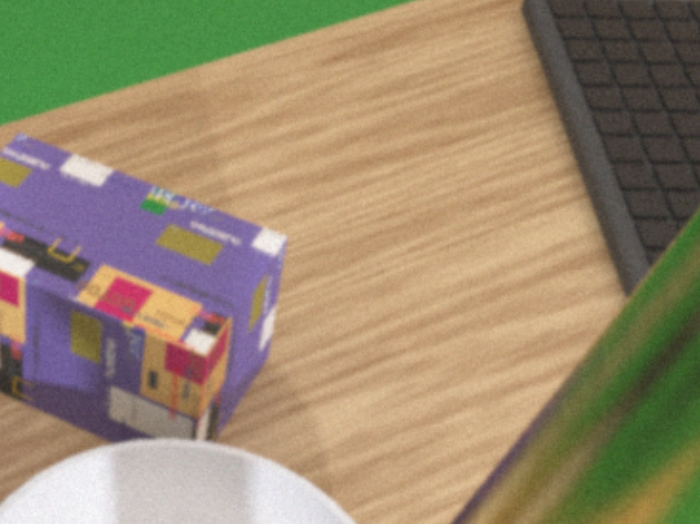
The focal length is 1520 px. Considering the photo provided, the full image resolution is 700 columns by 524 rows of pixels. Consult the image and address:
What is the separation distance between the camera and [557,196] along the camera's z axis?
72.0 cm

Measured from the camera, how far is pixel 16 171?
0.578m

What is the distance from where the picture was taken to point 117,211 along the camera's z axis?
1.870 ft

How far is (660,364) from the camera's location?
0.229m

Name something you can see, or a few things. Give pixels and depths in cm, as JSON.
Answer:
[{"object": "box", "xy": [100, 295], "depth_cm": 53.8}]
